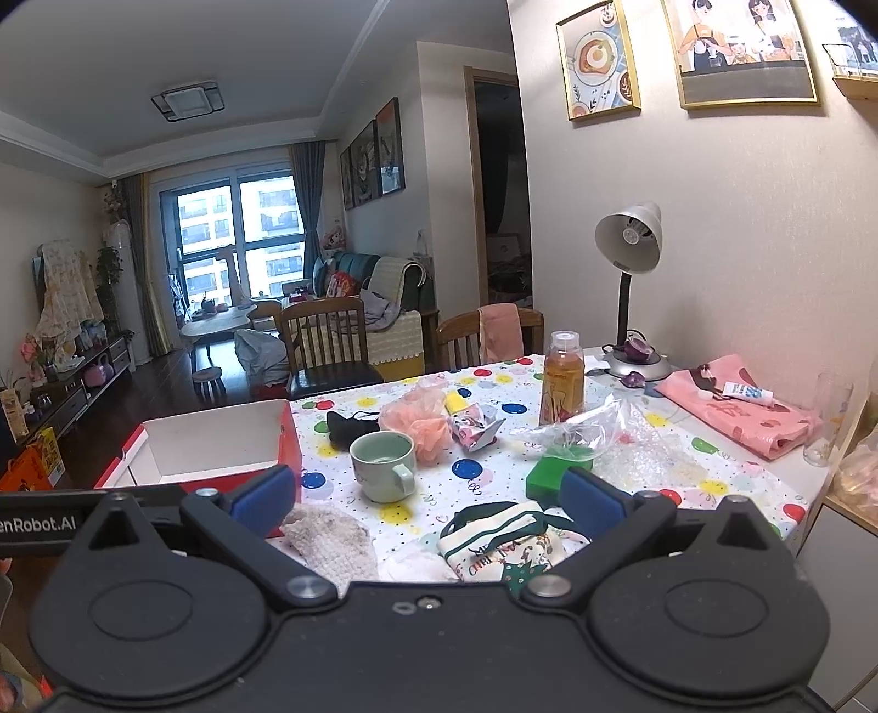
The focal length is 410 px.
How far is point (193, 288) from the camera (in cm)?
445.2
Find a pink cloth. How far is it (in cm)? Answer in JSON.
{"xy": [501, 343], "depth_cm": 144.8}
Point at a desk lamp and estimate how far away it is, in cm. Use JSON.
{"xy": [626, 236], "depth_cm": 70.3}
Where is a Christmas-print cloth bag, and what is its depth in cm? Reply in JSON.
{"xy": [510, 543], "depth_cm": 39.2}
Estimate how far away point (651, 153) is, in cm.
84.1
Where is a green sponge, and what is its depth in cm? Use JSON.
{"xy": [544, 481], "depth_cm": 49.8}
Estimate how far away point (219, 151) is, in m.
3.52
